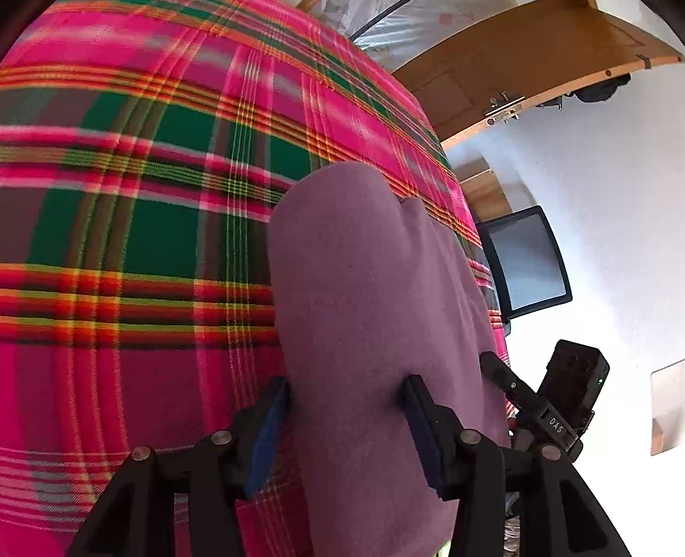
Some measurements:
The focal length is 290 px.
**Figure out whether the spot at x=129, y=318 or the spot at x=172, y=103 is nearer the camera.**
the spot at x=129, y=318

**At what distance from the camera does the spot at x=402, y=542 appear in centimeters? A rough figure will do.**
9 centimeters

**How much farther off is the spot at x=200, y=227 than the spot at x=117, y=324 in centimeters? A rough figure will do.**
4 centimeters

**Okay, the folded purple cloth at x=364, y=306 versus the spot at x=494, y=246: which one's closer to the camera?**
the folded purple cloth at x=364, y=306

